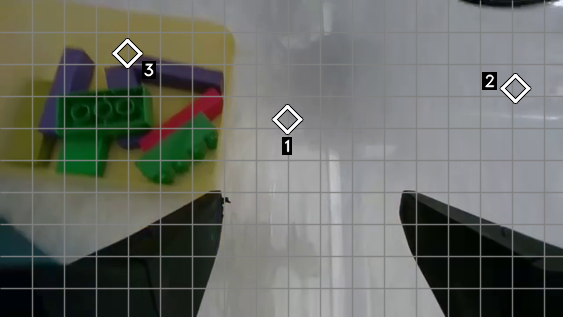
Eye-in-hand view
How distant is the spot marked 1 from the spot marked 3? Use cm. About 16.7 centimeters
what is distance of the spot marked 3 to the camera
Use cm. About 27.7 centimeters
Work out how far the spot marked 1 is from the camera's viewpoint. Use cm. About 28.2 centimeters
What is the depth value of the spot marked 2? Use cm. About 31.7 centimeters
